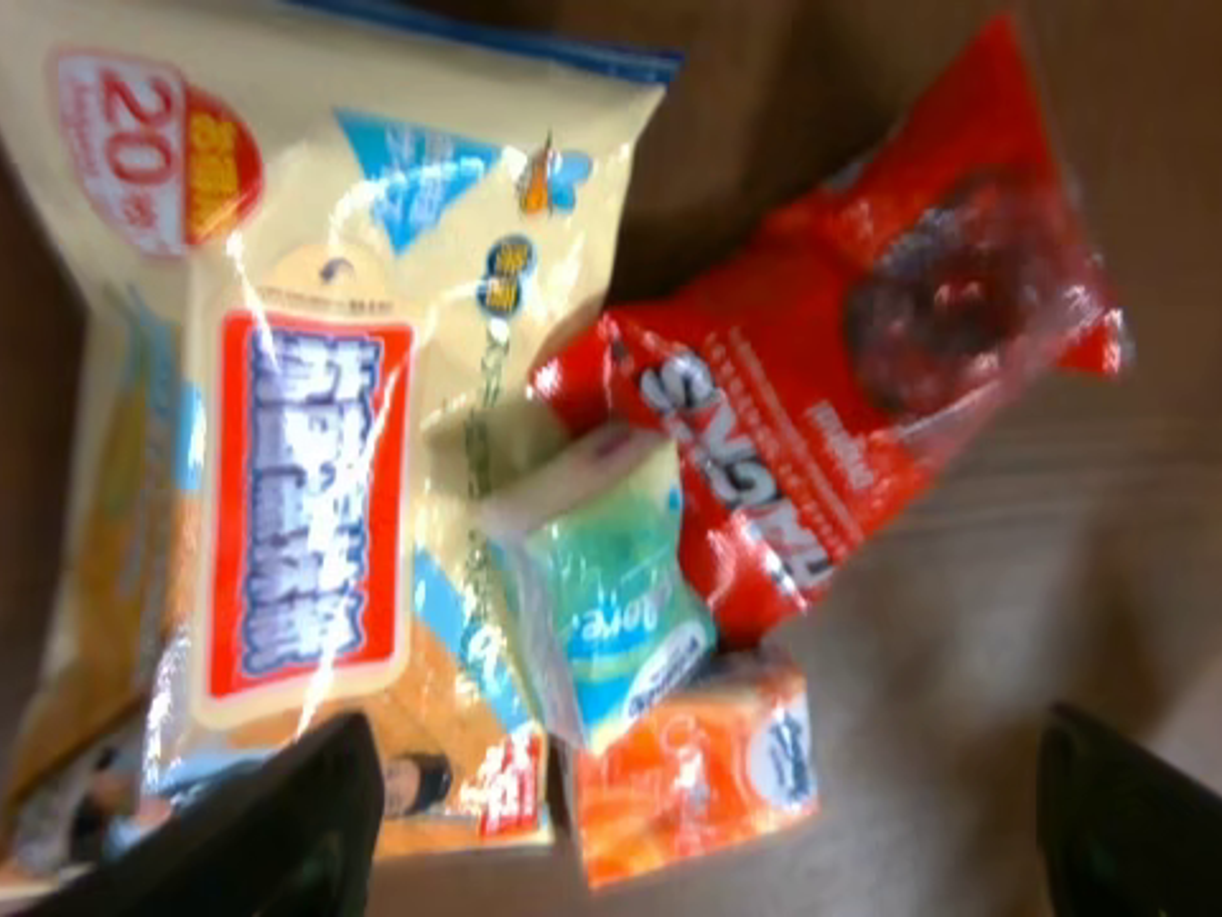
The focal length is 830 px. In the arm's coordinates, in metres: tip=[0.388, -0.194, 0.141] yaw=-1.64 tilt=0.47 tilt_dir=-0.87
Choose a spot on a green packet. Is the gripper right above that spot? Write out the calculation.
Green packet: pixel (612, 627)
Where the gripper would land: (551, 546)
Gap right in the picture ≈ 0.014 m
Gap up in the picture ≈ -0.021 m
Picture right, in the arm's axes = (cos(yaw), sin(yaw)) = (cos(-1.64), sin(-1.64)) = (-0.069, -0.998)
Picture up, in the arm's axes = (-sin(yaw), cos(yaw)) = (0.998, -0.069)
Move = gap right · picture right + gap up · picture up = 0.014 · (-0.069, -0.998) + (-0.021) · (0.998, -0.069) = (-0.022, -0.013) m
New position = tip + move = (0.388, -0.194) + (-0.022, -0.013) = (0.366, -0.207) m
Distance to move = √((-0.022)² + (-0.013)²) = 0.026 m
Lined up (within 0.02 m)? 0.026 ≥ 0.02, so no
